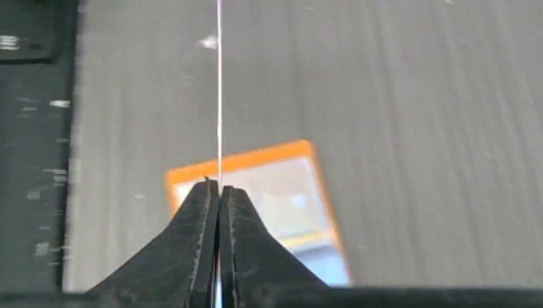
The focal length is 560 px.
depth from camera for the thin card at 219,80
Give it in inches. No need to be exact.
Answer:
About 16 in.
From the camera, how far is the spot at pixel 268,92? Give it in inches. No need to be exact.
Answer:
About 16 in.
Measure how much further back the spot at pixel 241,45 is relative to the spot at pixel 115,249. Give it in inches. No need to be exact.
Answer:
About 2 in.
